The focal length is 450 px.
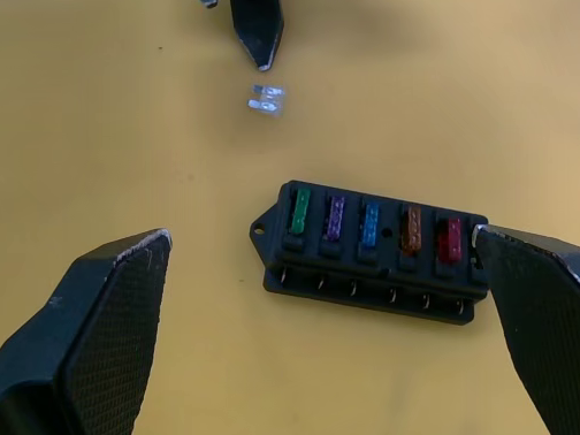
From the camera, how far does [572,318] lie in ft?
0.229

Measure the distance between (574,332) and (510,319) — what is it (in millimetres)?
21

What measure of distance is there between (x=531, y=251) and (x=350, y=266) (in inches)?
3.81

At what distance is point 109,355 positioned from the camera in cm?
6.8

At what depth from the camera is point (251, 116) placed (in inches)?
8.88

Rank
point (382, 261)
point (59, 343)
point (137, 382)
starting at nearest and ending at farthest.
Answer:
point (59, 343) → point (137, 382) → point (382, 261)

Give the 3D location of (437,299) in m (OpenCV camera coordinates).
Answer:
(0.060, 0.034, 0.186)

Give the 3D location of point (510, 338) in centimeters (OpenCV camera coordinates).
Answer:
(4.4, 2.4, 9.2)

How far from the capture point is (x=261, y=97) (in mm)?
229

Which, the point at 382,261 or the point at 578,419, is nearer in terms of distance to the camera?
the point at 578,419

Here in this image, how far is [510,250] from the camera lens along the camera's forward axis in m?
0.089

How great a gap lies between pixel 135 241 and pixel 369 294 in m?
0.118

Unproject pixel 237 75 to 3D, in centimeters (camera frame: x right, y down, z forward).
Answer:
(-2.8, -7.5, 23.4)

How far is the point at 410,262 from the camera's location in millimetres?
175

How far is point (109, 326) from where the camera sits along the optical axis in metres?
0.068

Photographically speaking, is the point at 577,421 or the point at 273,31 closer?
the point at 577,421

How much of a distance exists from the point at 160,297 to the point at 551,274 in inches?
2.97

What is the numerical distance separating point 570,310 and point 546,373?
0.047 ft

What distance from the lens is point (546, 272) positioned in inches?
3.00

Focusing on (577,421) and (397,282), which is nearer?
(577,421)

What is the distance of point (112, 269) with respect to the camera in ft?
0.235

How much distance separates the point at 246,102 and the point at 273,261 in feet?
0.300

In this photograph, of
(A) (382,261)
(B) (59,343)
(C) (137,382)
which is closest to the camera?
(B) (59,343)
